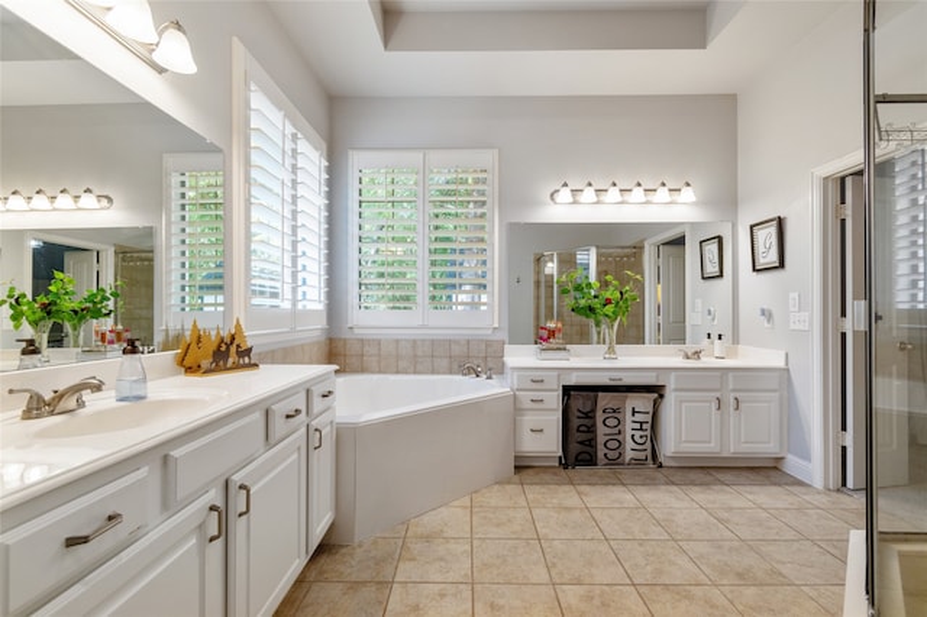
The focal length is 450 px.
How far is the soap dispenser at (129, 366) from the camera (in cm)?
131.6
